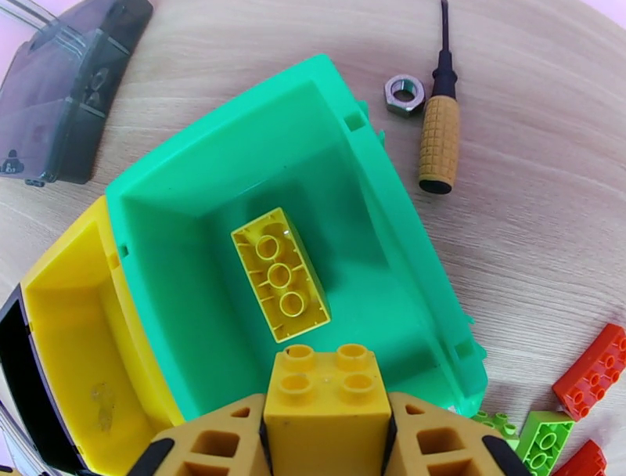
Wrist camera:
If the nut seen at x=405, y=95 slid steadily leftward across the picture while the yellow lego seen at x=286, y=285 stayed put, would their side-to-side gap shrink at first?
Yes
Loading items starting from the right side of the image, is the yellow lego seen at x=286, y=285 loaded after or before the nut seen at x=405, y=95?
After
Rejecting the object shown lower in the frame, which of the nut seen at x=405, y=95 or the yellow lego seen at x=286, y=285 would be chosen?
The nut
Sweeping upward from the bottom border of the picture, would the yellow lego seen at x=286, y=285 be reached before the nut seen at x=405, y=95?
Yes
